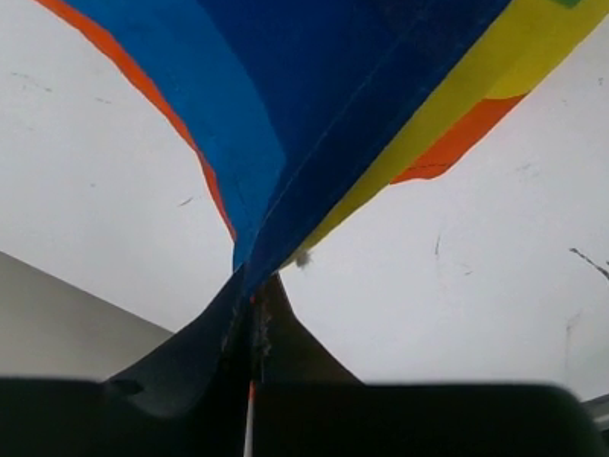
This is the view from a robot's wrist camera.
Estimate the camera's range to the spot at (466, 258).

~0.269 m

What is the Euclidean distance between the spot at (189, 214) and the spot at (110, 95)?

~0.080 m

How far away does the spot at (189, 214) sit from the point where this was shot?

~0.314 m

